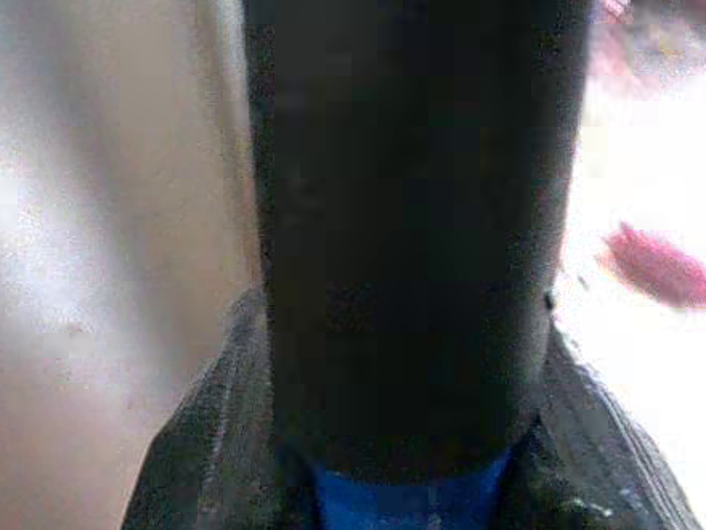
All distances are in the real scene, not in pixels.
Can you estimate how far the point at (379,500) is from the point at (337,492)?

It comes to 0.4 centimeters.

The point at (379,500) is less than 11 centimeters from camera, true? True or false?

True.

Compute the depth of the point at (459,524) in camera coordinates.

About 6.5 centimeters.

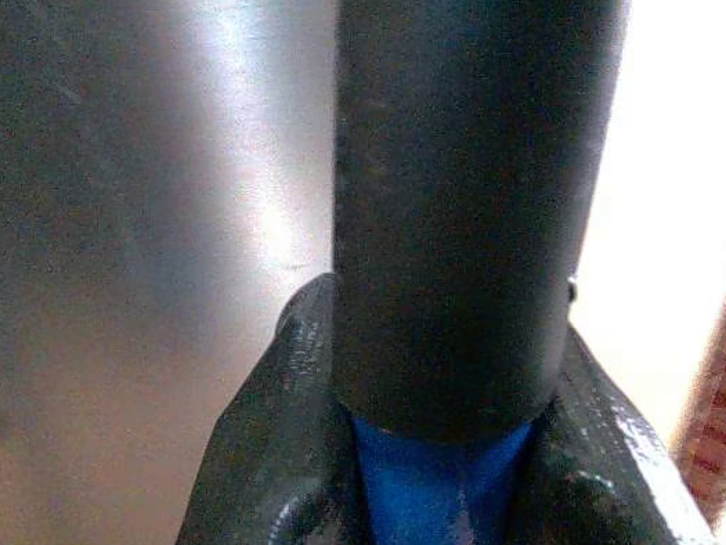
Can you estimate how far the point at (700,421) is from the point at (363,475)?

It comes to 70.4 centimeters.

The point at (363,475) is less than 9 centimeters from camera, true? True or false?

True.

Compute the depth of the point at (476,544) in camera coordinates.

About 6.6 centimeters.

